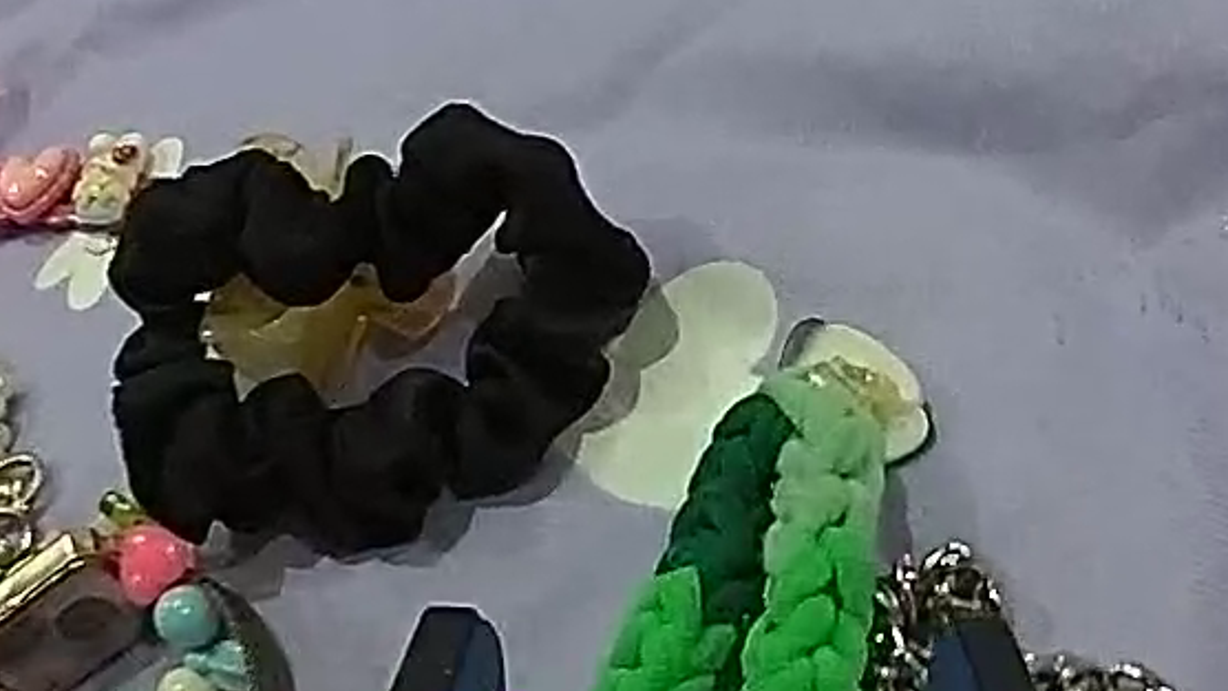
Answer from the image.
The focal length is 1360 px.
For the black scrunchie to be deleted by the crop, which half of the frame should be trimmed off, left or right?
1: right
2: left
2: left
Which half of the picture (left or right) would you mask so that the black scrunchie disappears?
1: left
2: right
1: left
